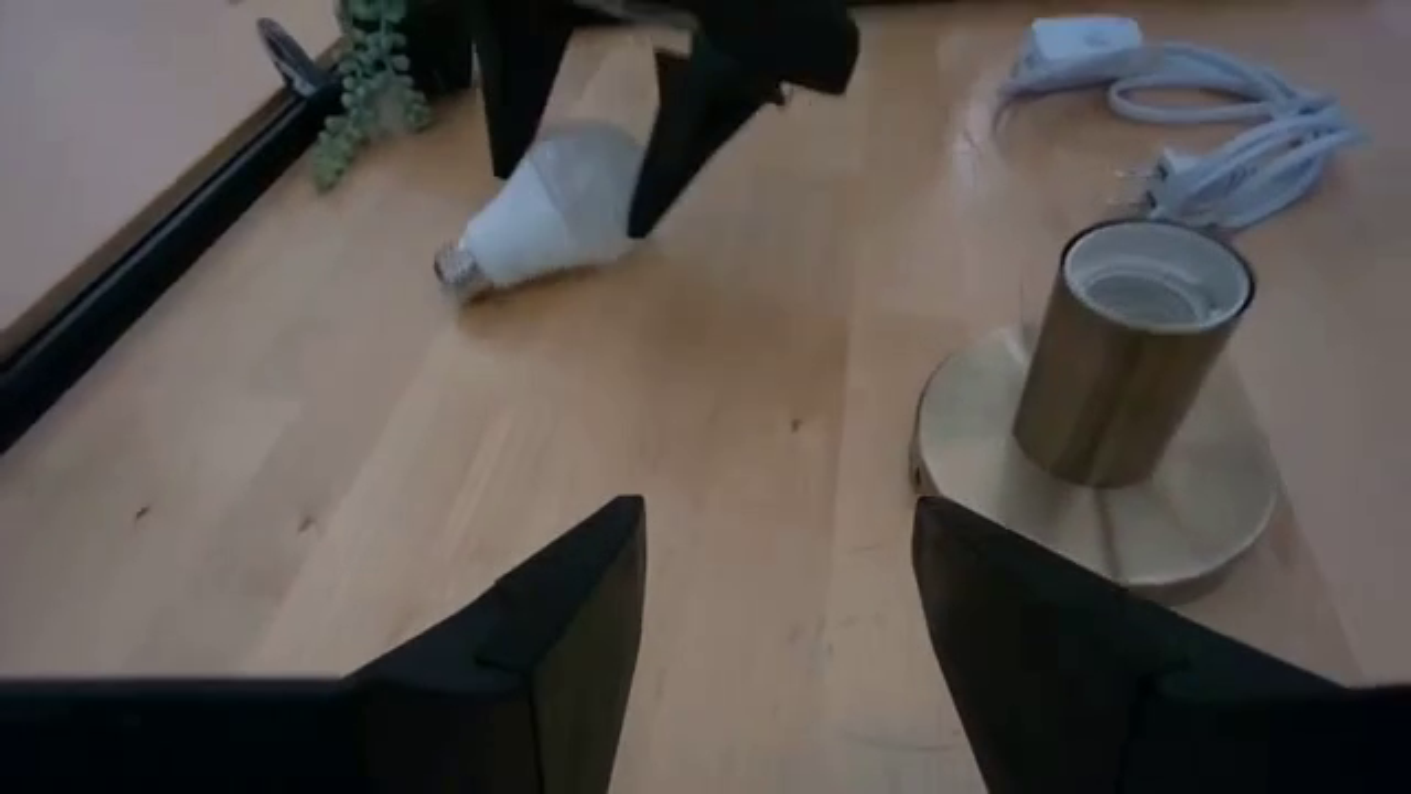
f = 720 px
Query: Tell me the coordinates of the brass socket in the camera's frame of reference, where the axes are x right, y forward, z up, in centimeters.
Result: (9.3, 15.9, 1.7)
Query: Assuming the axes x right, y forward, z up, what is the location of the lightbulb in centimeters relative to the camera?
Result: (-7.1, 29.8, 8.1)
